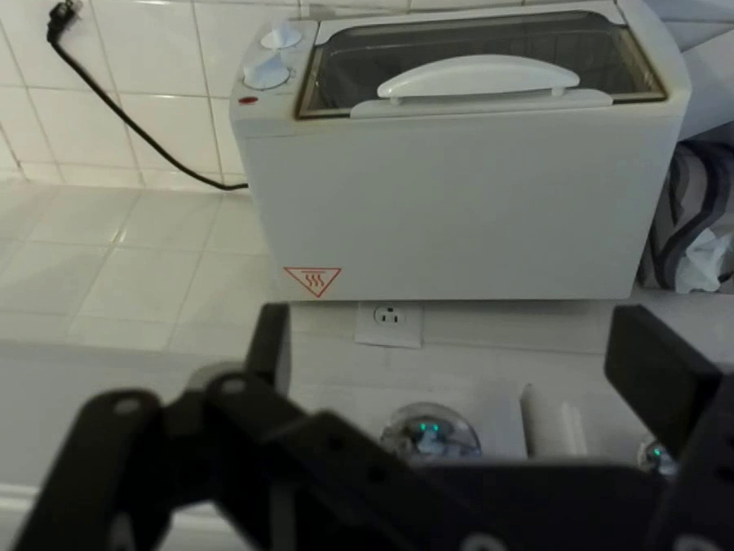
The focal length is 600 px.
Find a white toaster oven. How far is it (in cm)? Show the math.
Location: (462, 201)
Edges: (245, 172), (673, 144)
Span in pixels = √((673 - 245)² + (172 - 144)²) = 429 px
Real span ≈ 34.6 cm
Depth = focal length · real span / span in pixels = 600 · 34.6 / 429 = 48.4 cm
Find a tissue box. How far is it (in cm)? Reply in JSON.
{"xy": [723, 225], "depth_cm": 61.0}
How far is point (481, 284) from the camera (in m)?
0.60
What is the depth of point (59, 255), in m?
0.73
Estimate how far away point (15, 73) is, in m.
0.71
